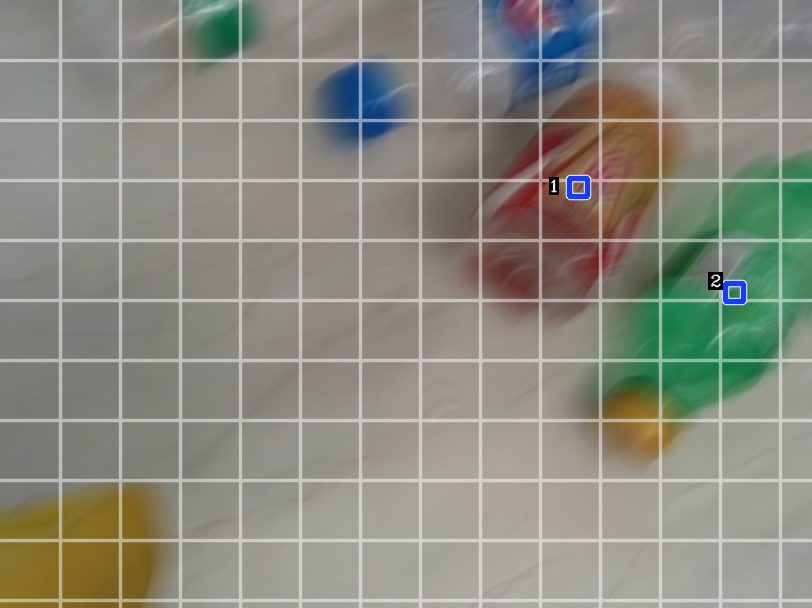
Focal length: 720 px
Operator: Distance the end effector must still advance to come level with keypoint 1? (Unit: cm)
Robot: 18.9
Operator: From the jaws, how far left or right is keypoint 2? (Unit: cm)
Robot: 8.9 to the right
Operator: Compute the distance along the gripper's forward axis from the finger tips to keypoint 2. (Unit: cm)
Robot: 18.5
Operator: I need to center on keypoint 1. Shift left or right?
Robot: right
